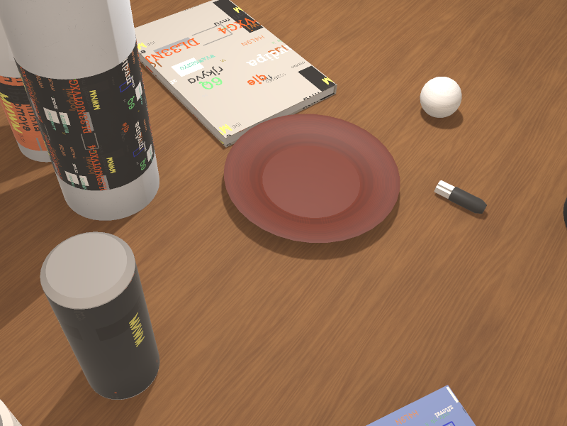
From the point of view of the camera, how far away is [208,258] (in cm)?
50.8

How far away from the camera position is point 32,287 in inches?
18.96

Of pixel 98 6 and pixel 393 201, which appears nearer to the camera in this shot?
pixel 98 6

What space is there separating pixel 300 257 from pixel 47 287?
235mm

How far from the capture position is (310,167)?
577mm

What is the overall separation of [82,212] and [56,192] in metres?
0.04

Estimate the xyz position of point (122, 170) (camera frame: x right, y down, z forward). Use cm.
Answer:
(-13.3, -3.5, 49.0)

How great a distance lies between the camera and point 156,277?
0.49 m

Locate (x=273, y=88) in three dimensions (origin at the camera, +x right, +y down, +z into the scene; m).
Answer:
(-0.011, -0.134, 0.637)

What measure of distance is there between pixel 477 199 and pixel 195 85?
31.2 cm

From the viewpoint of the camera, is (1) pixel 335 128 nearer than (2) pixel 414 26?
Yes

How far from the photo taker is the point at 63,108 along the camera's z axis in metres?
0.43

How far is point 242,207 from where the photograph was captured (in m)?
0.53

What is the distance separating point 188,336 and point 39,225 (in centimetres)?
17.6

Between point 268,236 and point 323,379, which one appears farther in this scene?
point 268,236

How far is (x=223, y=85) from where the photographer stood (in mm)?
636

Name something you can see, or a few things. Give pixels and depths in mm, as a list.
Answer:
- plug (461, 197): 551 mm
- can (103, 312): 333 mm
- plate (312, 178): 568 mm
- ball (441, 96): 607 mm

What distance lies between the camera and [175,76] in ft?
2.11
